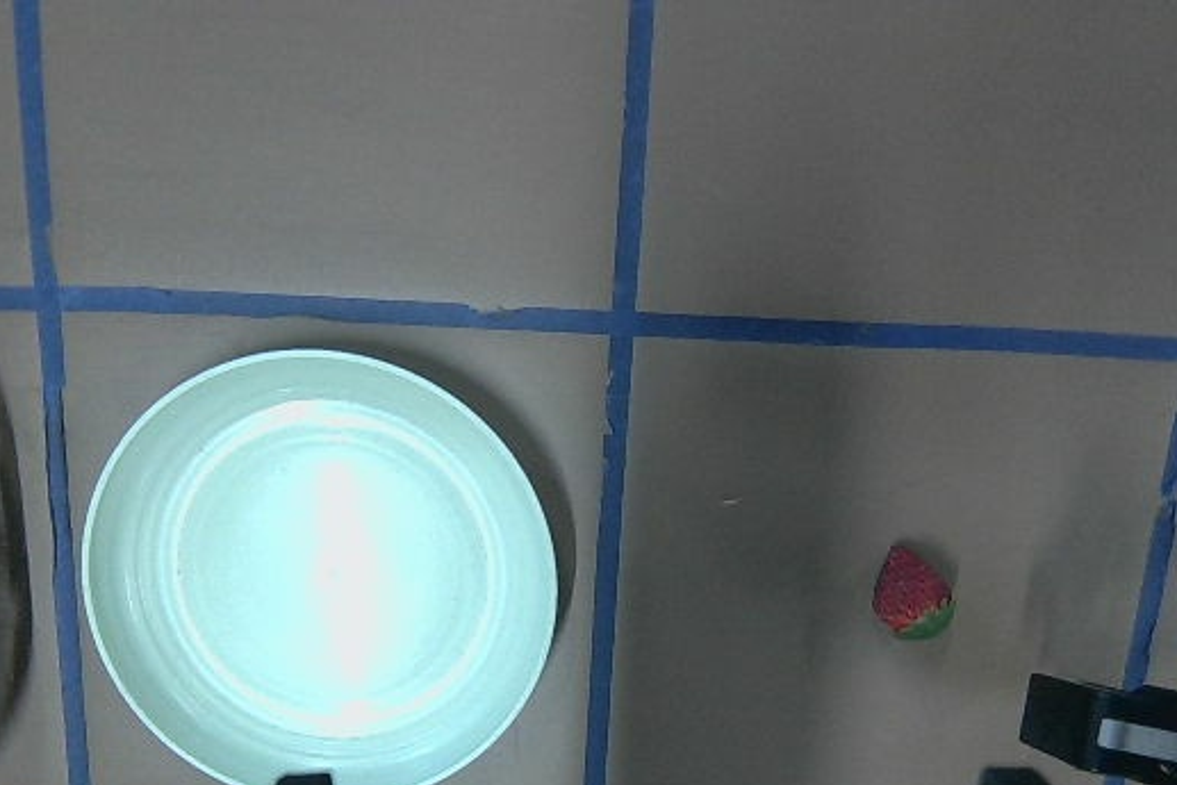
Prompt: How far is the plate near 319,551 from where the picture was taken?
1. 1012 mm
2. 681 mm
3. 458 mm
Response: 3

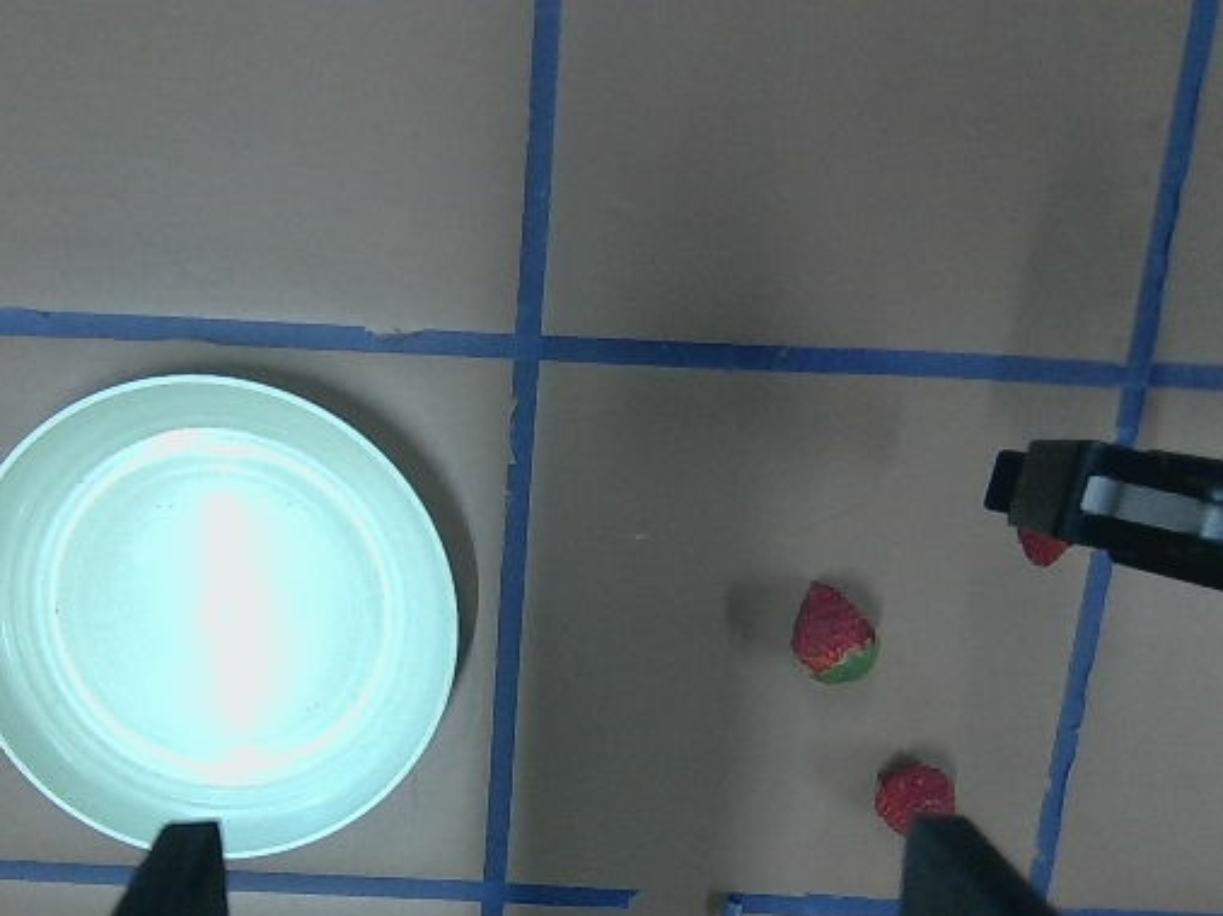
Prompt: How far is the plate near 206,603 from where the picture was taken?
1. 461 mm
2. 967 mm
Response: 1

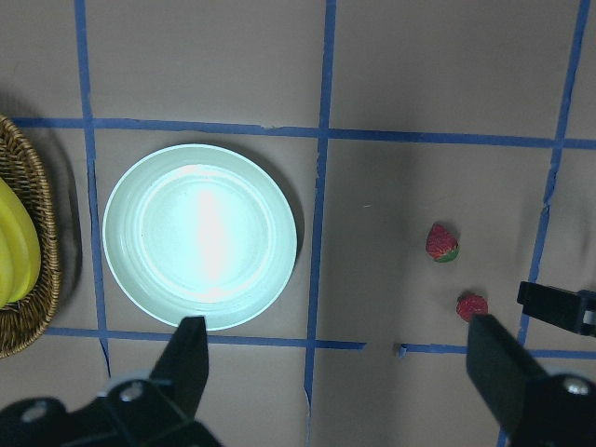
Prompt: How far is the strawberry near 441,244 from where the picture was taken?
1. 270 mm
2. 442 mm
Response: 2

